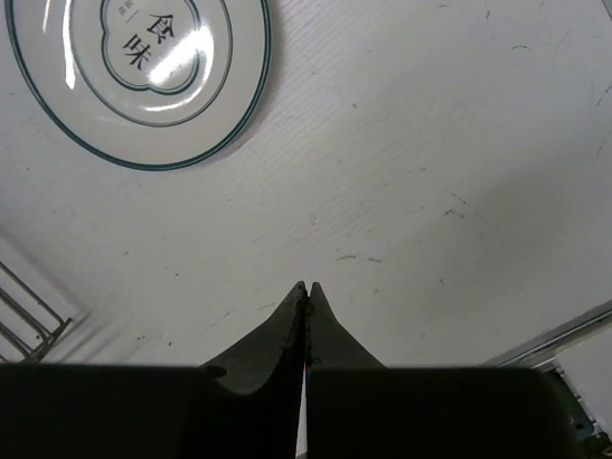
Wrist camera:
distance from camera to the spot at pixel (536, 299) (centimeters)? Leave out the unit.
33.0

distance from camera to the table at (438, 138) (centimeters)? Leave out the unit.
30.4

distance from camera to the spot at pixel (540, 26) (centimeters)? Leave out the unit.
27.4

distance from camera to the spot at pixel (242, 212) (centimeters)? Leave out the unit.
34.4

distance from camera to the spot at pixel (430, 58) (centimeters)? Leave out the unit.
29.0

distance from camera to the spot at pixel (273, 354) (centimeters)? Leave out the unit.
8.6

